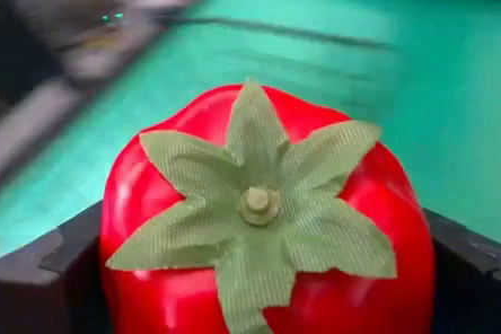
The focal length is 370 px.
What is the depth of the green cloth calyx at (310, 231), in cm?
6.3
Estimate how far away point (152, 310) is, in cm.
6.3
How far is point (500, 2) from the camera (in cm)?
39.3
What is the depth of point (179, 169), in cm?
6.9
